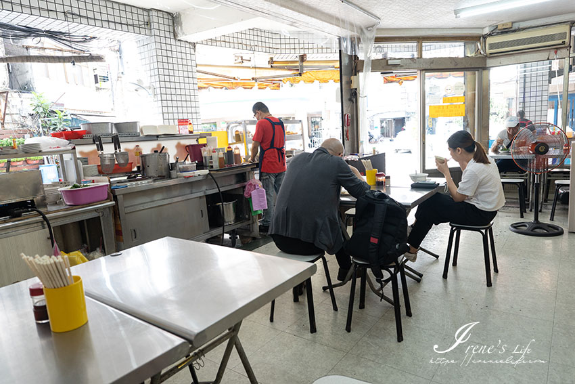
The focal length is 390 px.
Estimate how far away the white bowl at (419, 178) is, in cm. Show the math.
Endpoints: (409, 176), (428, 175)
True span ≈ 18.0 cm
Span in the image = sqrt((428 - 409)^2 + (176 - 175)^2) = 19 px
Distance from the camera = focal length * true span / span in the image = 390 * 18.0 / 19 = 369.5 cm
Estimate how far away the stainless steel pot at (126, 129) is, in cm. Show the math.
Endpoints: (114, 129), (139, 128)
True span ≈ 30.7 cm
Span in the image = sqrt((139 - 114)^2 + (129 - 128)^2) = 25 px
Distance from the camera = focal length * true span / span in the image = 390 * 30.7 / 25 = 478.9 cm
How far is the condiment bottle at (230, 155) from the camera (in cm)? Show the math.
Endpoints: (229, 145), (230, 165)
True span ≈ 24.5 cm
Span in the image = sqrt((230 - 229)^2 + (165 - 145)^2) = 20 px
Distance from the camera = focal length * true span / span in the image = 390 * 24.5 / 20 = 477.8 cm
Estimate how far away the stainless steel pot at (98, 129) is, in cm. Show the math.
Endpoints: (81, 128), (113, 128)
True span ≈ 35.7 cm
Span in the image = 113 - 81 = 32 px
Distance from the camera = focal length * true span / span in the image = 390 * 35.7 / 32 = 435.1 cm
